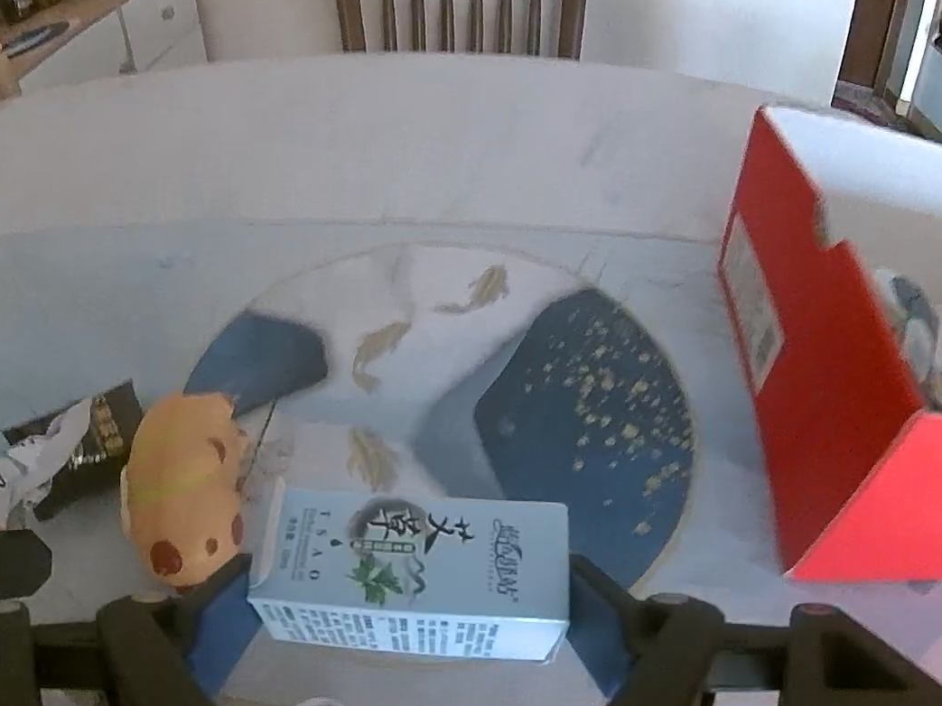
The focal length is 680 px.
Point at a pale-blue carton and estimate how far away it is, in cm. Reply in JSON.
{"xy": [415, 571], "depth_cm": 12.7}
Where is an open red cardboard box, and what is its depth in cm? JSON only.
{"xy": [835, 408], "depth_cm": 21.3}
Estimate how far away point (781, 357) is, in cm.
26.8
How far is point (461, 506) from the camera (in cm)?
13.6
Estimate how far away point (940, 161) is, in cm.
27.6
